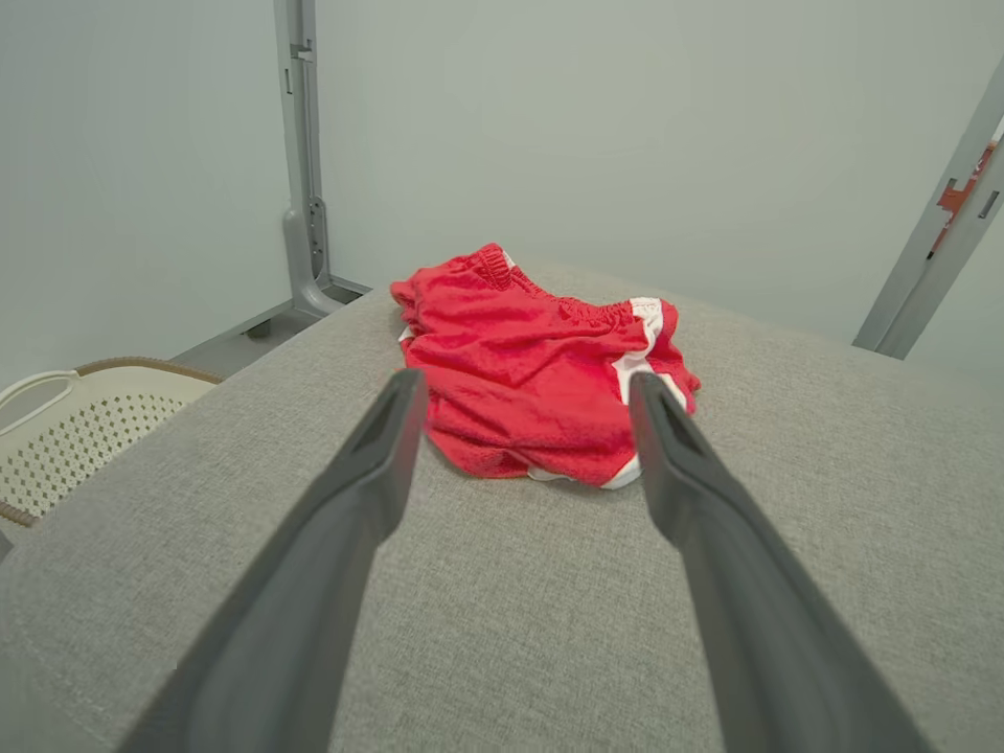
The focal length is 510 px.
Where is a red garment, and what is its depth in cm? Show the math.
Pixel: (527, 357)
Edge pixels: (404, 353), (697, 379)
Apparent span = sqrt((697 - 404)^2 + (379 - 353)^2) = 294 px
Physical span: about 18.7 cm
Distance = focal length * physical span / apparent span = 510 * 18.7 / 294 = 32.4 cm
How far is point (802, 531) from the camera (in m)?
0.26
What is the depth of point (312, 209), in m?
1.00
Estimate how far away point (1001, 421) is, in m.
0.38
